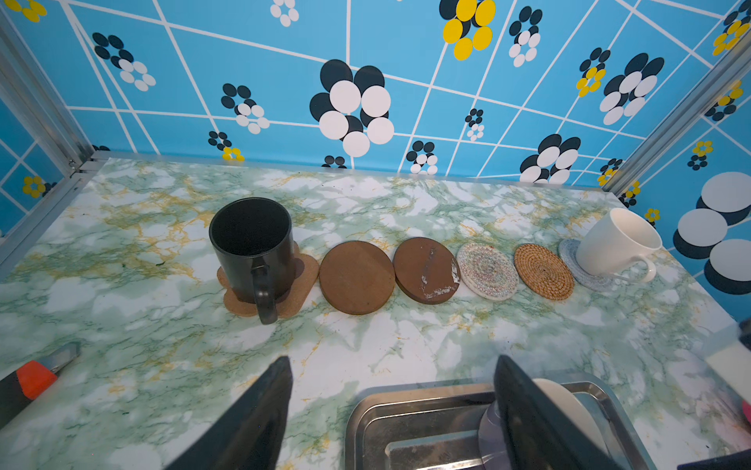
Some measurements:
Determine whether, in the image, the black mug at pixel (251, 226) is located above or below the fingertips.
above
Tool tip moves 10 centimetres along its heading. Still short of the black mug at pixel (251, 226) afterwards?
yep
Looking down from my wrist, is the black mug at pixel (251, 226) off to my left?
yep
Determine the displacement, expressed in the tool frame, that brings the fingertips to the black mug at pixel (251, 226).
left: 17.1 centimetres, down: 6.7 centimetres and forward: 22.9 centimetres
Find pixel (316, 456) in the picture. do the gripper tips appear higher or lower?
higher
